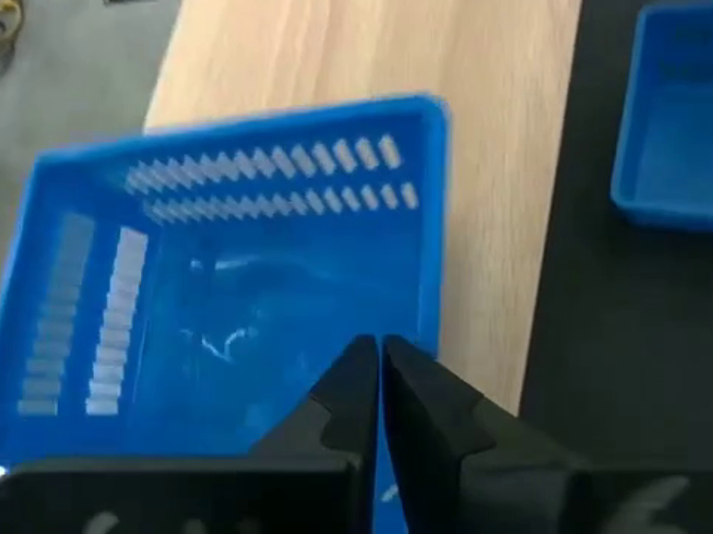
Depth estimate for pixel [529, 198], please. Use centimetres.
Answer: 17.3
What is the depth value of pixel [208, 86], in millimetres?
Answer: 253
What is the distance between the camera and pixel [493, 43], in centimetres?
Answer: 19.1
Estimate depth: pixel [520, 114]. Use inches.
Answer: 7.1
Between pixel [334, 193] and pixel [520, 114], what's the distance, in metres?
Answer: 0.075
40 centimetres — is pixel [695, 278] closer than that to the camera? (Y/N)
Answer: Y
